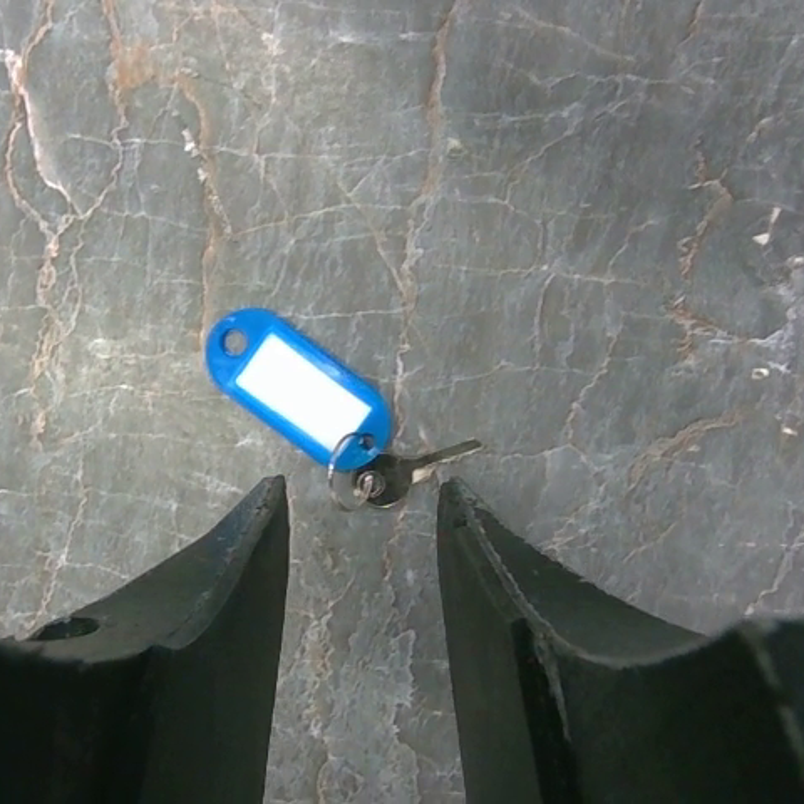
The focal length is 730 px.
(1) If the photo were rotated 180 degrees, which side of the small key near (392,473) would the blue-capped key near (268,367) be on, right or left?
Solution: right
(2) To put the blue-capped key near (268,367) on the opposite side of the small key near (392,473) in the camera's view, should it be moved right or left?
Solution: right
